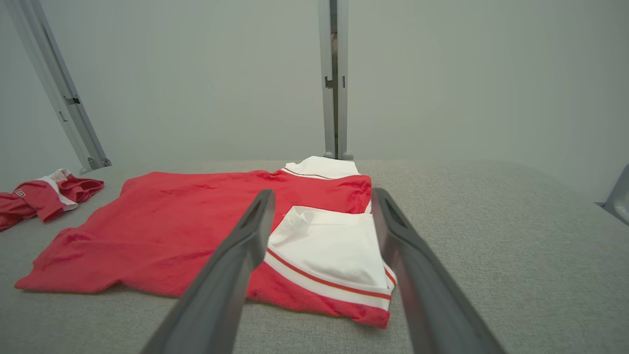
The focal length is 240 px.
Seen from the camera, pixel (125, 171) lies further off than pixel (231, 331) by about 48.9 cm.
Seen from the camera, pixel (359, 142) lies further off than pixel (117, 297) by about 62.8 cm.
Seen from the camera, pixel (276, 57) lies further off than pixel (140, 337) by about 57.3 cm.
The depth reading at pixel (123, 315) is 23.5 cm.
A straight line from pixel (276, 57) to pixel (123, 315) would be 76.9 cm long.
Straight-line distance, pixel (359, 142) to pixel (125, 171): 69.5 cm.
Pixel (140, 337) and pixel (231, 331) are 23.6 cm apart.
